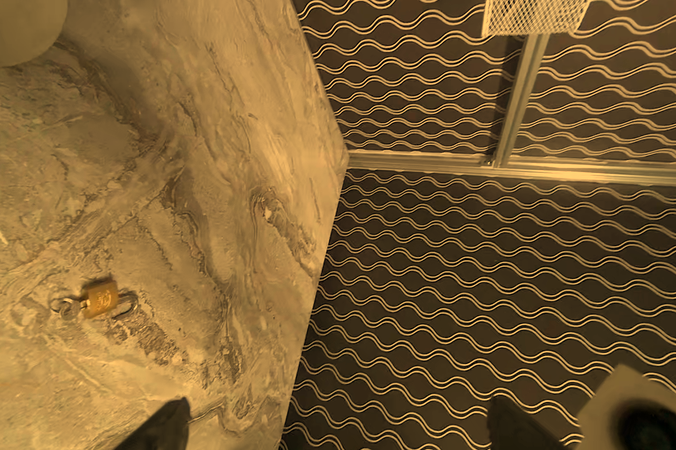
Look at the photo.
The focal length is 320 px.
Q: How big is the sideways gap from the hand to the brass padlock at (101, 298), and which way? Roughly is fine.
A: Something like 201 millimeters left.
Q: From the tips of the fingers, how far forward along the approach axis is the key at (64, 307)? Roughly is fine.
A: The key at (64, 307): 137 millimeters.
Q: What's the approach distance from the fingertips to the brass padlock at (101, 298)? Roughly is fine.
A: Around 154 millimeters forward.
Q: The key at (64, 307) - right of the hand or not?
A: Nope
